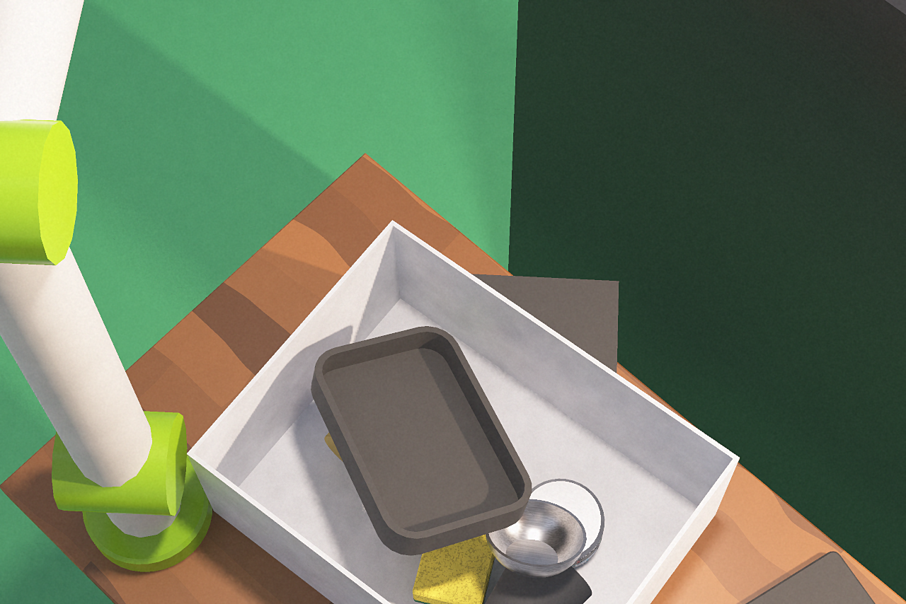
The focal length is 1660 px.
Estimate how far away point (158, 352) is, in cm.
173.3
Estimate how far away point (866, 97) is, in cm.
154.4
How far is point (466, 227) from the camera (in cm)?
279.7
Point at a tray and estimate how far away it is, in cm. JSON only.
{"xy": [420, 440], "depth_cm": 155.8}
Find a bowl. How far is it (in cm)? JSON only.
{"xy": [539, 541], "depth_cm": 155.4}
